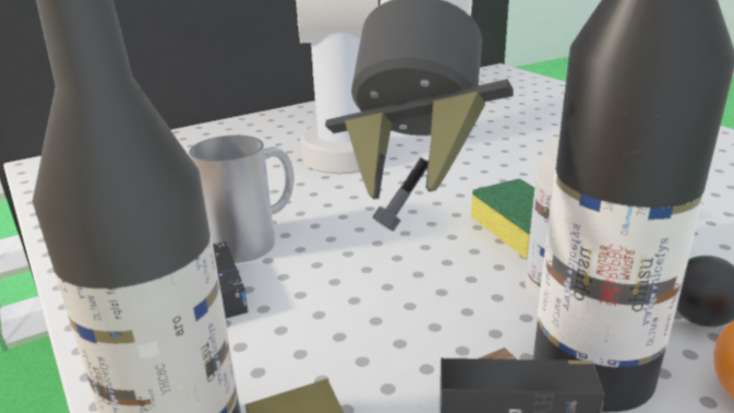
Prompt: Determine whether the bolt @ (400, 198) is positioned farther from the camera than the ball @ (711, 292).
Options: Yes | No
Response: No

Prompt: depth check: pixel (512, 339) vs pixel (140, 360), which is farther
Options: pixel (140, 360) | pixel (512, 339)
Response: pixel (512, 339)

Prompt: Need depth of the bottle @ (634, 163) from the camera.
Options: 32 cm | 20 cm
Response: 32 cm

Prompt: how far is the bottle @ (634, 163) from the bolt @ (400, 198) in real life
Options: 13 cm | 25 cm | 47 cm | 90 cm
Response: 13 cm

Prompt: What's the z-distance of pixel (504, 364) from the camera?
Options: 19 cm | 33 cm
Response: 33 cm

